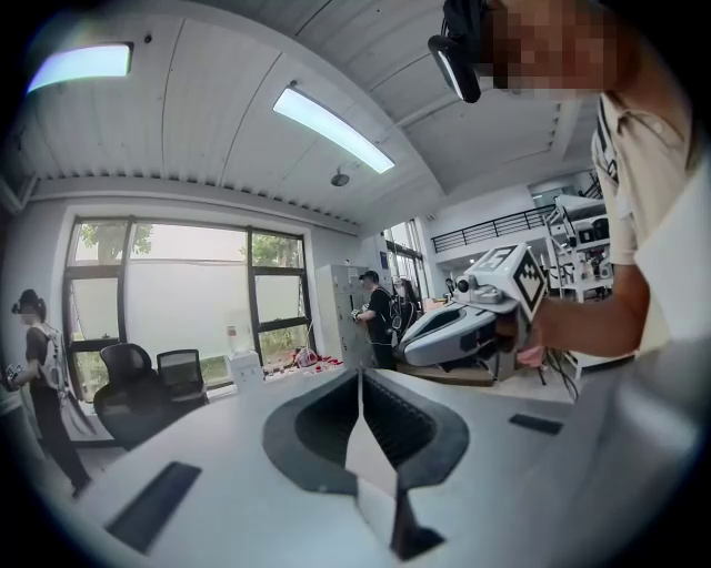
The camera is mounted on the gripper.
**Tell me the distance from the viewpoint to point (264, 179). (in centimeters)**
176.9 cm

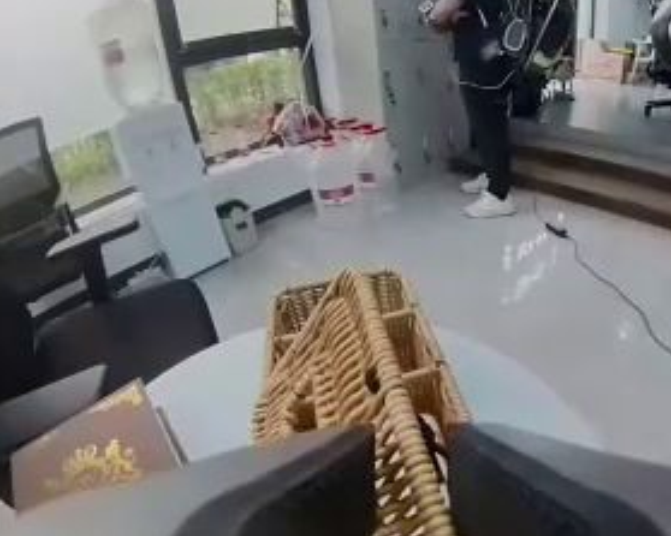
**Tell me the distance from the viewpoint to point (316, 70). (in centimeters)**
236.5 cm

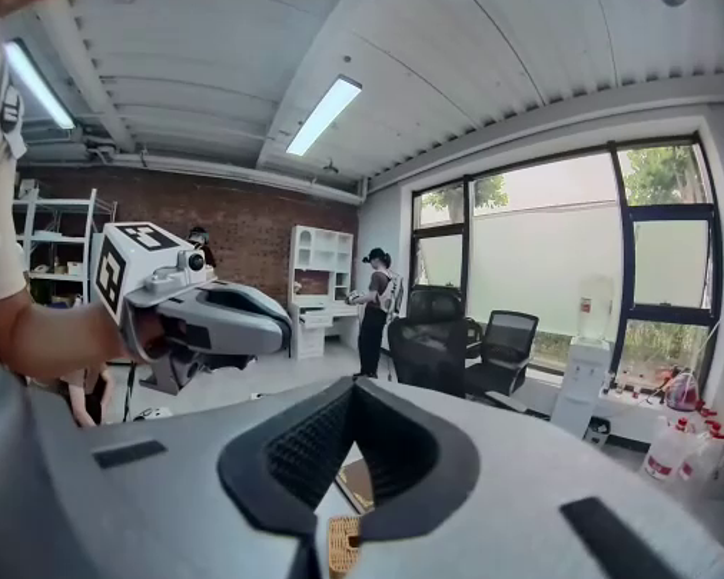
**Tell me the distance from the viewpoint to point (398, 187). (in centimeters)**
316.2 cm

